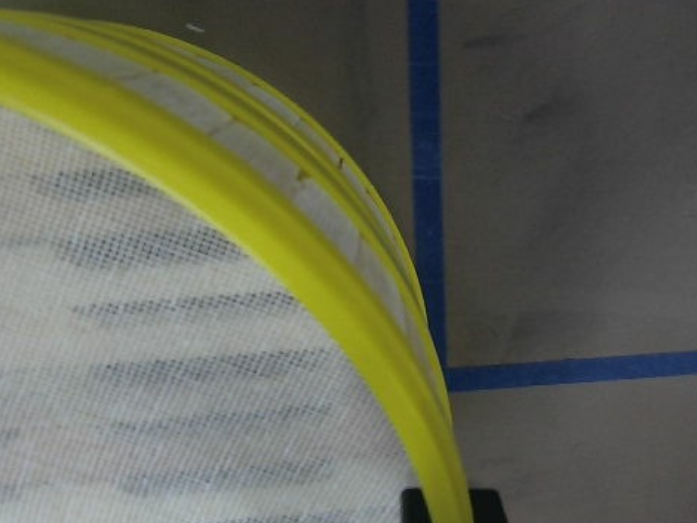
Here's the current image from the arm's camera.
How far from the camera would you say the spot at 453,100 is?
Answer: Somewhere near 22.6 centimetres.
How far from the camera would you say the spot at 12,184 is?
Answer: Somewhere near 16.3 centimetres.
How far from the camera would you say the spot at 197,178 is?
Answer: Somewhere near 11.2 centimetres.
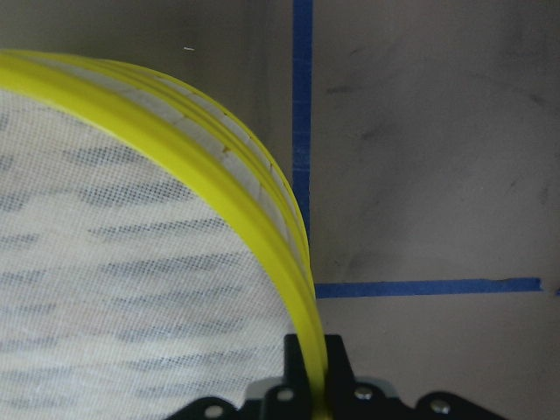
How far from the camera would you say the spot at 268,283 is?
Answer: Somewhere near 16.4 centimetres.
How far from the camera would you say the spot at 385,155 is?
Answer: Somewhere near 22.6 centimetres.
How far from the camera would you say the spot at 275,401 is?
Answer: Somewhere near 11.0 centimetres.
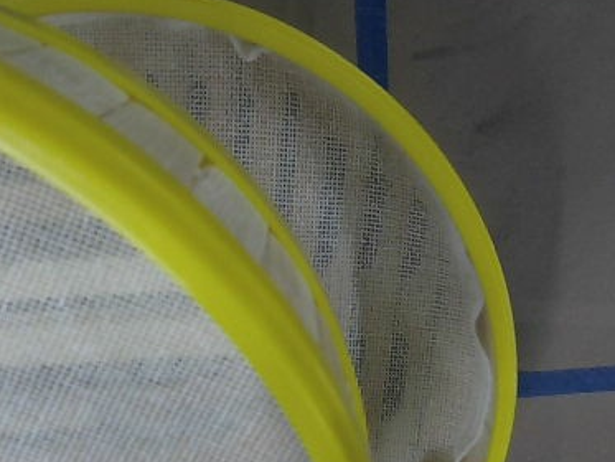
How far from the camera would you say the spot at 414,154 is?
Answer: Somewhere near 23.3 centimetres.
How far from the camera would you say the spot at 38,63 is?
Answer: Somewhere near 12.2 centimetres.
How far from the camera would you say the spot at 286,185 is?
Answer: Somewhere near 23.5 centimetres.
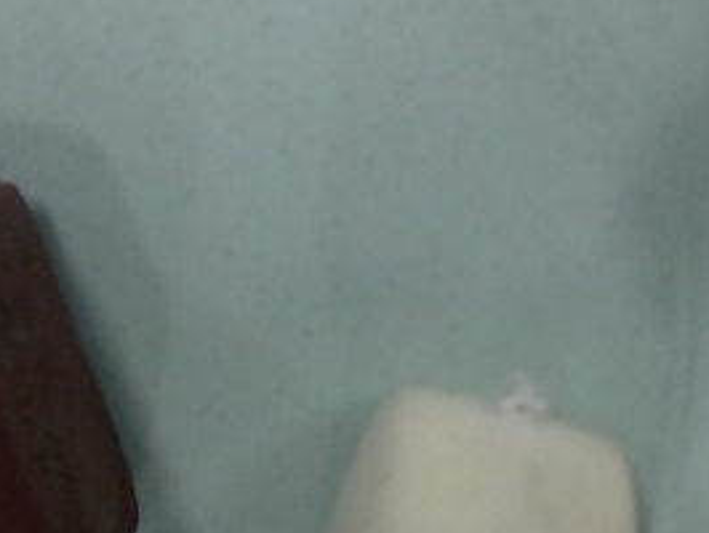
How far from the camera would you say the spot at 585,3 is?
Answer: Somewhere near 14.1 centimetres.
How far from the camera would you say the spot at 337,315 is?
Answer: Somewhere near 16.1 centimetres.
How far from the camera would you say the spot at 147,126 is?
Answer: Somewhere near 15.3 centimetres.
